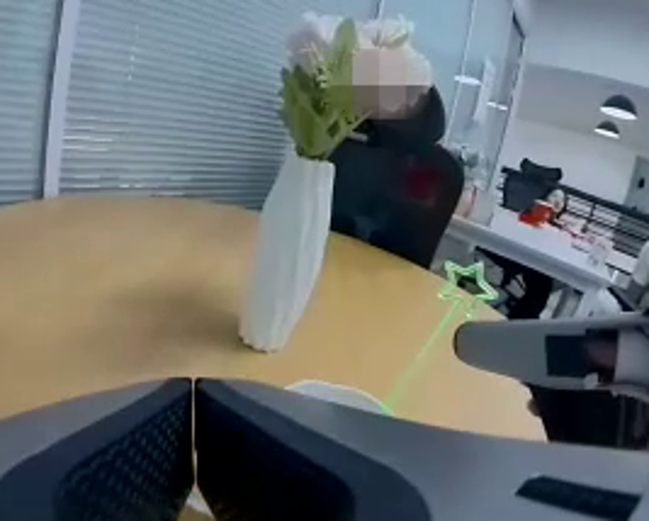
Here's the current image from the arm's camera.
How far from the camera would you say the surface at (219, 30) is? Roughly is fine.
roughly 78 cm
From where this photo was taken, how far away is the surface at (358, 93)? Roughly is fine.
roughly 26 cm
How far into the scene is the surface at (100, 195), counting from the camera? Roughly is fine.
roughly 70 cm
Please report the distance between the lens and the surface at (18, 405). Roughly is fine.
roughly 22 cm
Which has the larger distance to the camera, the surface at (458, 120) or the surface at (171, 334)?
the surface at (458, 120)
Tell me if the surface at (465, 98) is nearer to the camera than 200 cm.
no
